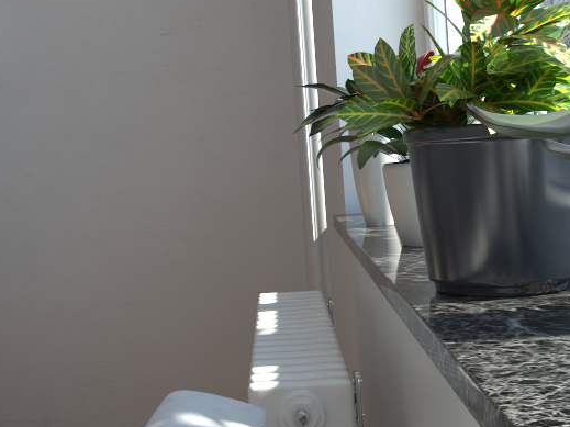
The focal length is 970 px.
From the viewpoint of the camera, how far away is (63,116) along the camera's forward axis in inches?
137

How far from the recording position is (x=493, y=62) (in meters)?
1.11

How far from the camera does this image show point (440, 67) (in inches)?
39.7

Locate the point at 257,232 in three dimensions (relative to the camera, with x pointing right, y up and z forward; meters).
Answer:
(-0.10, -0.07, 3.51)

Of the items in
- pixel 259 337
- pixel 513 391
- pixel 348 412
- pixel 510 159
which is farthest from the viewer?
pixel 259 337

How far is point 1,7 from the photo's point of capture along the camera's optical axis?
11.3 ft

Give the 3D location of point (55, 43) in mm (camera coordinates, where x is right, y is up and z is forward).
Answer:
(-831, 616, 3455)

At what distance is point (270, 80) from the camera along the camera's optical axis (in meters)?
3.47

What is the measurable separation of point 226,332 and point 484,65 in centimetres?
261

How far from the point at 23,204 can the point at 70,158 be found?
0.79ft

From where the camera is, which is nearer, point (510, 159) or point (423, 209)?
point (510, 159)

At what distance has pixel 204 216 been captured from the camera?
138 inches

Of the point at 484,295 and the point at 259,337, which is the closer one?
the point at 484,295

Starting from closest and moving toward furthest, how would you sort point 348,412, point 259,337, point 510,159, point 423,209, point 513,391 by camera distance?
point 513,391, point 510,159, point 423,209, point 348,412, point 259,337

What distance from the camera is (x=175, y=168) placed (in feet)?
11.5

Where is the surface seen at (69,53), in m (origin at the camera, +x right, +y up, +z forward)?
(-0.78, 0.58, 3.46)

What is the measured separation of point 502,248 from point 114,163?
2.60 metres

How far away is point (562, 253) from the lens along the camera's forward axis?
105 cm

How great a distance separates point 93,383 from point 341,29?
1.78 metres

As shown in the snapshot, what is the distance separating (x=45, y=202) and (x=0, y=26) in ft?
2.17

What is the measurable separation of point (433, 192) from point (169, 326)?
2569mm

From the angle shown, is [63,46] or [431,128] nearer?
[431,128]

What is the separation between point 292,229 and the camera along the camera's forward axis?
3511 millimetres
